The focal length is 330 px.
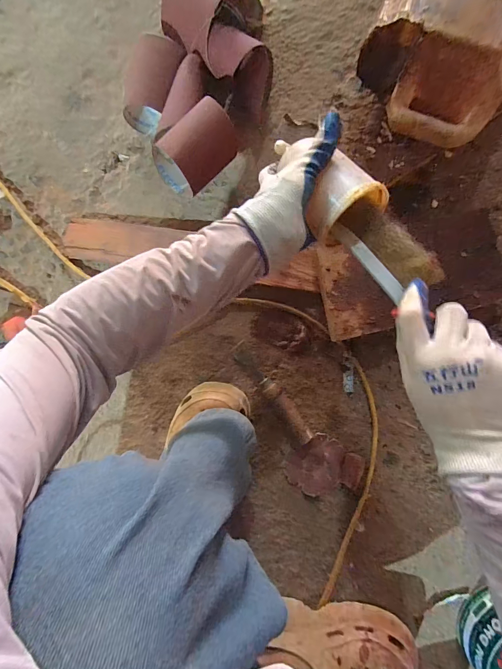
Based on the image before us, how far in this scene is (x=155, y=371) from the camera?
566 mm

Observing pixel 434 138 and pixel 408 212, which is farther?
pixel 408 212

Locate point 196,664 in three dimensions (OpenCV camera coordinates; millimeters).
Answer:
(-24, 145, 144)

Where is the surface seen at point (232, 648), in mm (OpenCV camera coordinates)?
(-9, 164, 171)

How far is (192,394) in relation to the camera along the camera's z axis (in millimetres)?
517

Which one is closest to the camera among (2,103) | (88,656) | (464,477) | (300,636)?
(88,656)

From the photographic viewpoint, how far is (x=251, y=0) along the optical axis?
20.46 inches

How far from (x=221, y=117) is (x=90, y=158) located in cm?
26.3

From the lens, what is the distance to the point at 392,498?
0.524 meters

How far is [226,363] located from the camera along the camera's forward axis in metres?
0.552

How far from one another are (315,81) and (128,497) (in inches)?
24.93

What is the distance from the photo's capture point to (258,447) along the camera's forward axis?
21.58 inches

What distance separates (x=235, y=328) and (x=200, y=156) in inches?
10.14

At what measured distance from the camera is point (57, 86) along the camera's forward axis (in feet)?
1.867

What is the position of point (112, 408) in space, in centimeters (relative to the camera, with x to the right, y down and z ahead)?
(-24.2, 13.0, 57.4)

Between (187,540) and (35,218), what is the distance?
0.610 m

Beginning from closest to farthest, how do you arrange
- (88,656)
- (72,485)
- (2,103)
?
(88,656)
(72,485)
(2,103)

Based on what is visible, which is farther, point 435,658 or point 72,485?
point 435,658

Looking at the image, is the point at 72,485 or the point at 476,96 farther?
the point at 476,96

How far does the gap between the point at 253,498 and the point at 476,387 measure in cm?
40.2

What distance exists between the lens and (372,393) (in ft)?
1.696

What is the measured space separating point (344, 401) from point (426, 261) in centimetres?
28.2

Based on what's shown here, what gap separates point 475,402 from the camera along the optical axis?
266 millimetres
